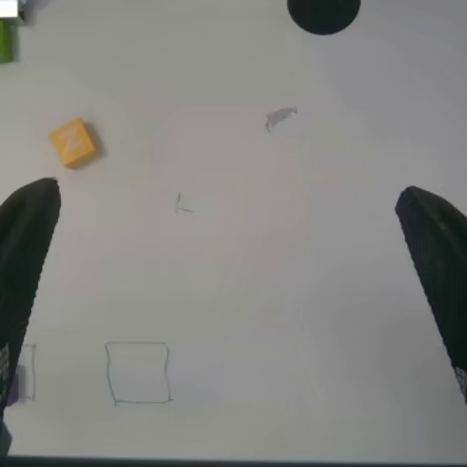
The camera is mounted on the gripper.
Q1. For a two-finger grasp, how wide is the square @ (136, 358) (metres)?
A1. That'd be about 0.048 m.

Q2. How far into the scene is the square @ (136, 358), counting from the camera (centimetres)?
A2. Roughly 36.6 cm.

